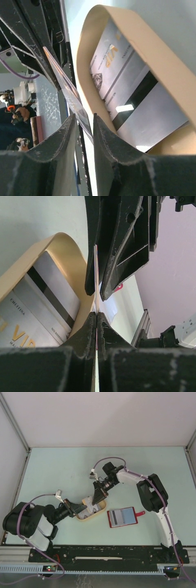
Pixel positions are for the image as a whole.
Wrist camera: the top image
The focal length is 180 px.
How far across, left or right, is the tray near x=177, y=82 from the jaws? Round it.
0.06 m right
